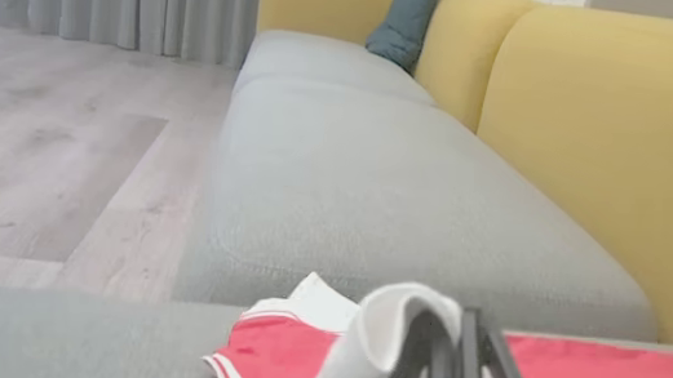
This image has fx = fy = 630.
Input: Estimate the distance between the camera and the spot at pixel (507, 301). In cm, please.
Output: 67.9
Input: Farther one, the spot at pixel (71, 44) or the spot at pixel (647, 311)?
Output: spot at pixel (71, 44)
Input: Range to the spot at pixel (381, 258), in cm?
Output: 68.9
Input: What's the depth of the spot at pixel (9, 306) in this frame, in cm?
Output: 46.2
Input: depth of the spot at pixel (225, 333)
In cm, please.
Output: 44.7
